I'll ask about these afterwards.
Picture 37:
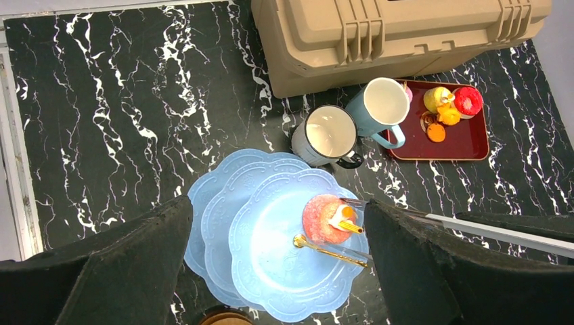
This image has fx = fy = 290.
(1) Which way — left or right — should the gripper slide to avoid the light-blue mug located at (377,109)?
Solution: Left.
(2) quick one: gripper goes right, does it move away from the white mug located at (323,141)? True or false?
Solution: False.
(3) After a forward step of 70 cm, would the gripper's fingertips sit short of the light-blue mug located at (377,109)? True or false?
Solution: False.
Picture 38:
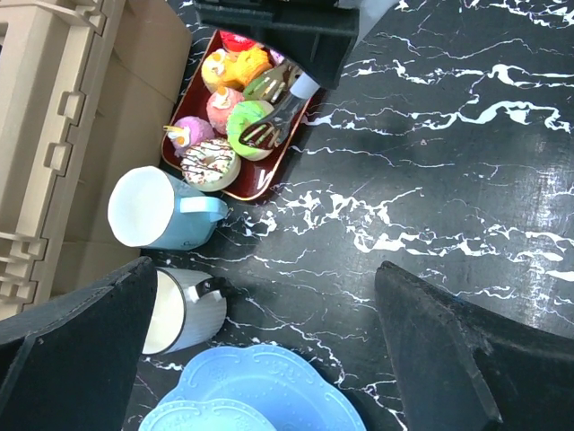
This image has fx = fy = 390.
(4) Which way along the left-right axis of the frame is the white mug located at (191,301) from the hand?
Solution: Left.
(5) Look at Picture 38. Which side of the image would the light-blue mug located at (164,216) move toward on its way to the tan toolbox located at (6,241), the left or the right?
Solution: Left.
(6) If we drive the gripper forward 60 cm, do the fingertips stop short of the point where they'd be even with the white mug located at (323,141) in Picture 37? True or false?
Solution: False.
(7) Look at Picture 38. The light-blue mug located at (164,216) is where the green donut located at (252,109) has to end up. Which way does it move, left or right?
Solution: Left.
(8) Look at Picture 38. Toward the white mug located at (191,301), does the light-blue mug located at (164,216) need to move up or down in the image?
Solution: Down.
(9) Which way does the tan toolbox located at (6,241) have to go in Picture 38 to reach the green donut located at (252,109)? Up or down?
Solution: Up.
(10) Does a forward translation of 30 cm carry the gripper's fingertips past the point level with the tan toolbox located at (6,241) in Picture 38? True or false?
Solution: True.
